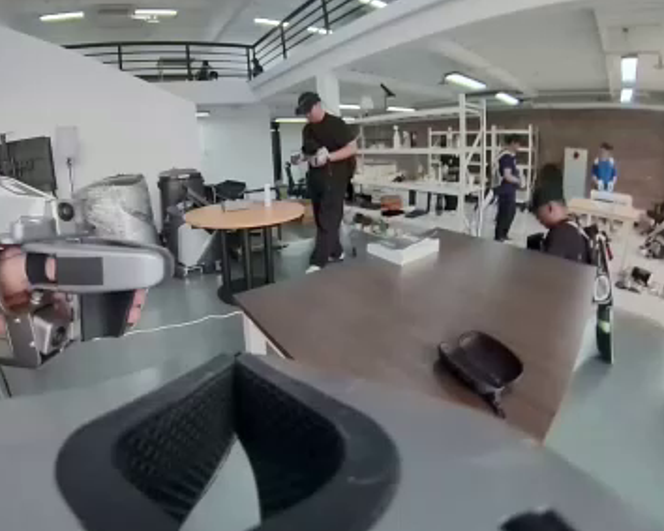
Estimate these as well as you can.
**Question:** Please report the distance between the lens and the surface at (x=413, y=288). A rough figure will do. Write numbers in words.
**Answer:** One hundred nine centimetres.

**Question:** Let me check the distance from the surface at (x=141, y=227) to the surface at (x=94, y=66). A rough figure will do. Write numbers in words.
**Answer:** Two hundred eighty centimetres.

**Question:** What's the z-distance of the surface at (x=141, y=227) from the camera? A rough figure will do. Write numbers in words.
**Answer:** Two hundred forty-five centimetres.

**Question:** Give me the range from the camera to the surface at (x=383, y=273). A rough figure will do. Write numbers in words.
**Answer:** One hundred twenty-one centimetres.

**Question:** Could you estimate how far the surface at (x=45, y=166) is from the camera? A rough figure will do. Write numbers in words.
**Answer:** Two hundred twenty-six centimetres.

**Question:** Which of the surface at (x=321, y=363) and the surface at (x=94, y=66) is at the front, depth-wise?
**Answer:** The surface at (x=321, y=363).

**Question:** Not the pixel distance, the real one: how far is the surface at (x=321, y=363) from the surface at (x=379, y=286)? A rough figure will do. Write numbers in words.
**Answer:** Forty-seven centimetres.

